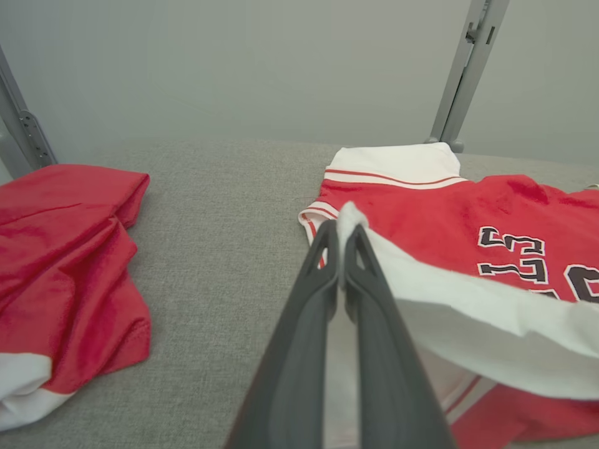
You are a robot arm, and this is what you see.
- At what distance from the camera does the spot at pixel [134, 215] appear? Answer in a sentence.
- The camera is 10.0 inches from the spot at pixel [134, 215].
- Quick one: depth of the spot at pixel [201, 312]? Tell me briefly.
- Maybe 8.0 inches.
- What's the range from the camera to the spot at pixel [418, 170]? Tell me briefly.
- Roughly 12.6 inches.
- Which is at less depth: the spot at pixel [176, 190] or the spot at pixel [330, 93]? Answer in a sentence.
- That would be the spot at pixel [176, 190].
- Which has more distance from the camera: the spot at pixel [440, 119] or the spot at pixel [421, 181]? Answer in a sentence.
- The more distant is the spot at pixel [440, 119].
